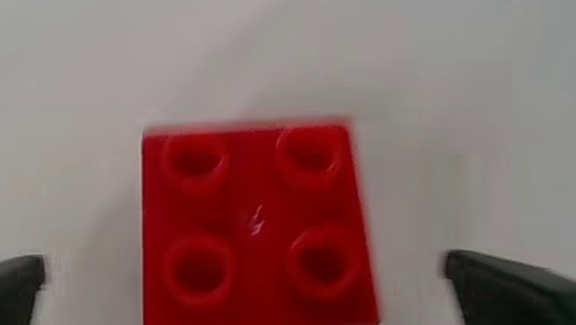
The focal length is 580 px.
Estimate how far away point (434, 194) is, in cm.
12.1
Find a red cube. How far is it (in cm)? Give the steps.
Location: (253, 231)
Edges: (143, 251), (366, 241)
Span in pixels = sqrt((366 - 143)**2 + (251 - 241)**2) = 223 px
Physical span ~ 3.5 cm
Distance from the camera = focal length * physical span / span in pixels = 580 * 3.5 / 223 = 9.1 cm
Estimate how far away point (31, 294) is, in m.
0.10
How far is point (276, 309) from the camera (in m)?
0.09
